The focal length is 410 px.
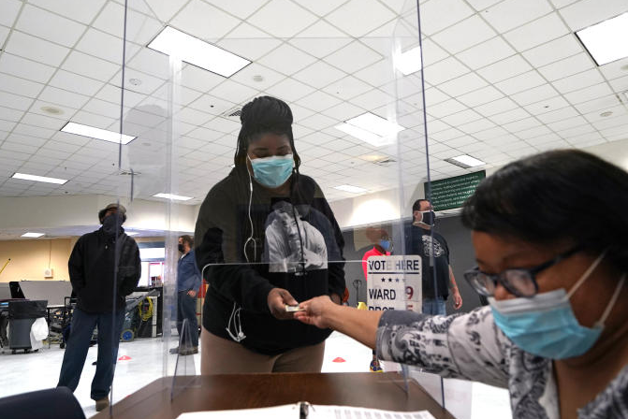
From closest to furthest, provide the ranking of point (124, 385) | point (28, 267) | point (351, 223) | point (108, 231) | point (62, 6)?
point (124, 385) < point (351, 223) < point (108, 231) < point (62, 6) < point (28, 267)

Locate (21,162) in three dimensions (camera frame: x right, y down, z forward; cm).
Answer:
(-499, -80, 691)

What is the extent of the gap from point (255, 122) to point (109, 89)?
13.7 feet

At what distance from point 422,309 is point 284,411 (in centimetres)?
54

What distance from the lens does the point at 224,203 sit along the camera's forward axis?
1123 mm

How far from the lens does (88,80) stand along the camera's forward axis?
173 inches

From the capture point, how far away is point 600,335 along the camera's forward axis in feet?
1.77

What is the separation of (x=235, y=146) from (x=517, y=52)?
3.98 meters

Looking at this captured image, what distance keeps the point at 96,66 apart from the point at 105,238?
246 centimetres

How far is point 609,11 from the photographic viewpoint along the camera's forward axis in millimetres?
3564

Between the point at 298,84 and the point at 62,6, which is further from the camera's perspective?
the point at 62,6

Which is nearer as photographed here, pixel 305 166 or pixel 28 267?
pixel 305 166

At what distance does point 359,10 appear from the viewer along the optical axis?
11.1ft

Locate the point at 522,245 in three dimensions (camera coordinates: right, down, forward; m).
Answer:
(0.28, 0.05, 0.56)

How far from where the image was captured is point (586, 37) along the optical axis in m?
3.94

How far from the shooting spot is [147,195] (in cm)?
115

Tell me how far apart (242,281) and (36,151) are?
6.90 meters

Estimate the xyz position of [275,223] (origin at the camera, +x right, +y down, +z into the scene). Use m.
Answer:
(-0.11, 0.04, 1.12)

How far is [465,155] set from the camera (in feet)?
23.2

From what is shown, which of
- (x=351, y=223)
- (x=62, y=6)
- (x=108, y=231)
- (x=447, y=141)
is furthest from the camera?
(x=447, y=141)

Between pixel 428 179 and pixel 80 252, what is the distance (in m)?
2.49

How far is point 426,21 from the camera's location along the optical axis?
141 inches

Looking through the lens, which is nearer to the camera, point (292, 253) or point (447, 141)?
point (292, 253)
